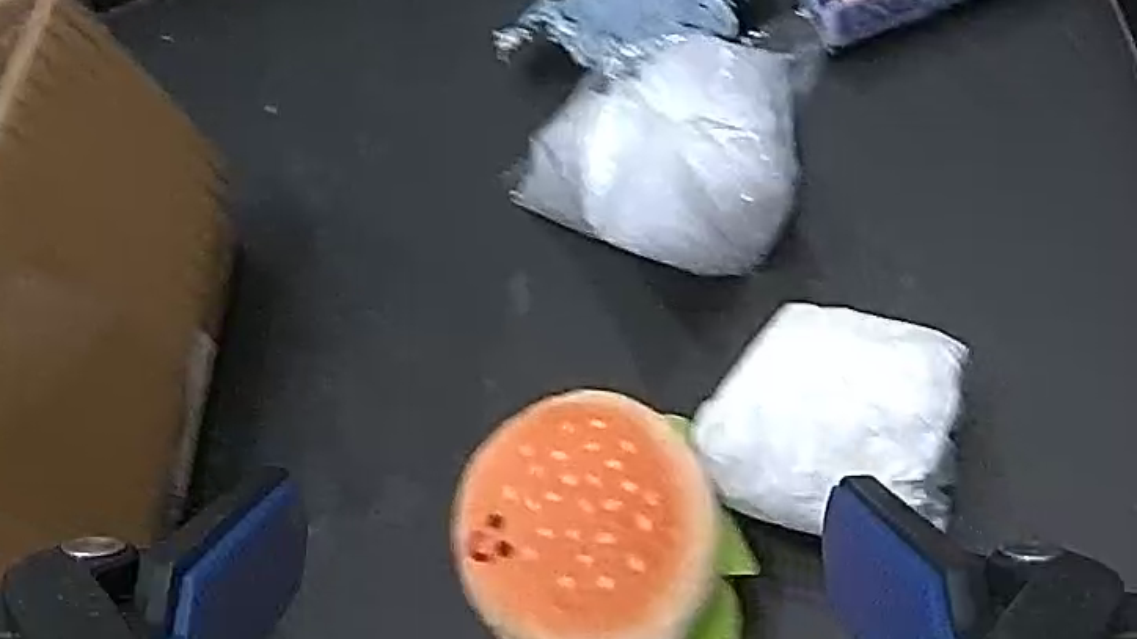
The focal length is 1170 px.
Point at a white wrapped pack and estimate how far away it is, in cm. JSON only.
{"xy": [844, 415], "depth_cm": 19.6}
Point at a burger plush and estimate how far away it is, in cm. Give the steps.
Pixel: (597, 553)
Edge pixels: (477, 613), (716, 490)
Apparent size = sqrt((716 - 477)^2 + (613 - 490)^2) = 269 px
Real size: about 4.7 cm
Distance from the camera = focal length * real size / apparent size = 1170 * 4.7 / 269 = 20.4 cm
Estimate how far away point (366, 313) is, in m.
0.28
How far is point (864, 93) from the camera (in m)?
0.27
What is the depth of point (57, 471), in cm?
21.1
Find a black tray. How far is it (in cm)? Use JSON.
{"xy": [1079, 197], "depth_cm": 23.6}
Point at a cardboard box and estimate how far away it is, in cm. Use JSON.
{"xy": [58, 275], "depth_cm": 22.5}
